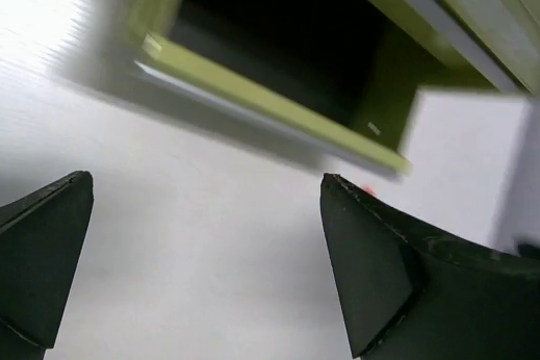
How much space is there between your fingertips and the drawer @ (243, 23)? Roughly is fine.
~159 mm
